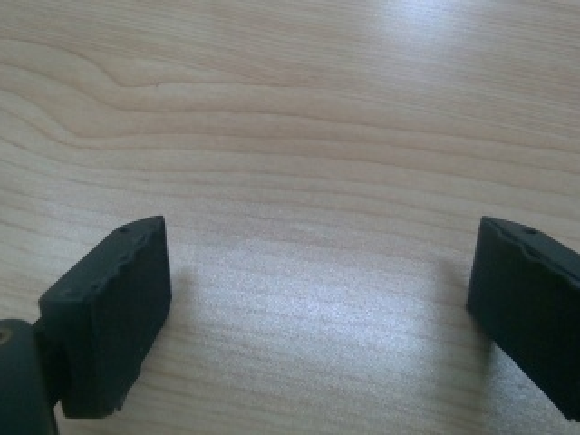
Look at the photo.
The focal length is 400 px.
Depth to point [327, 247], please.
4.5 inches
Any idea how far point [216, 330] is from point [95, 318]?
1.8 inches
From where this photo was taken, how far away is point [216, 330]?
4.0 inches
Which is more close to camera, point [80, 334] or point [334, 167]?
point [80, 334]
